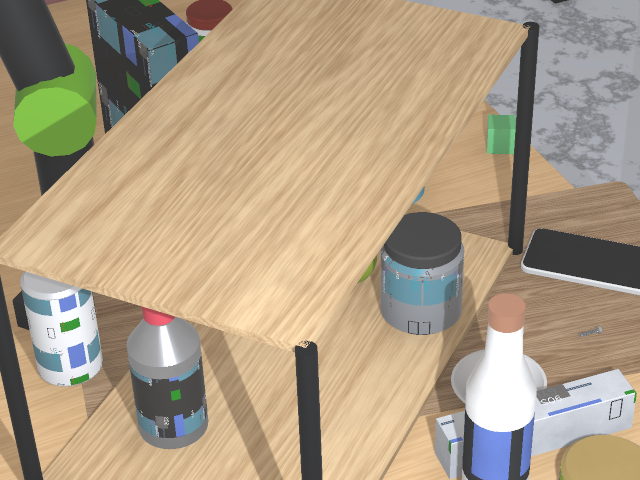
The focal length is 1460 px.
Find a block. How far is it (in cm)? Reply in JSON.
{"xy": [501, 134], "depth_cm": 174.3}
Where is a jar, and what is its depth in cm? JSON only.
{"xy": [422, 274], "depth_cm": 144.1}
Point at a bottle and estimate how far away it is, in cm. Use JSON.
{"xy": [167, 380], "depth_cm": 132.4}
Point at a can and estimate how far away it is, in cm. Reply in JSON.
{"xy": [62, 330], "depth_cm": 141.1}
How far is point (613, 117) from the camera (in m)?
3.368
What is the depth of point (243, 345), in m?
1.491
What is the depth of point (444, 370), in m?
1.461
